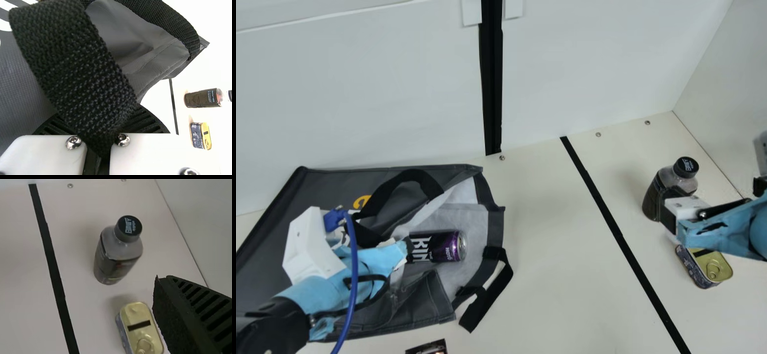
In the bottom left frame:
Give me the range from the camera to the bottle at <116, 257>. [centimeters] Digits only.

40.1

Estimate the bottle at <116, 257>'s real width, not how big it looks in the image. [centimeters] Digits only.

7.3

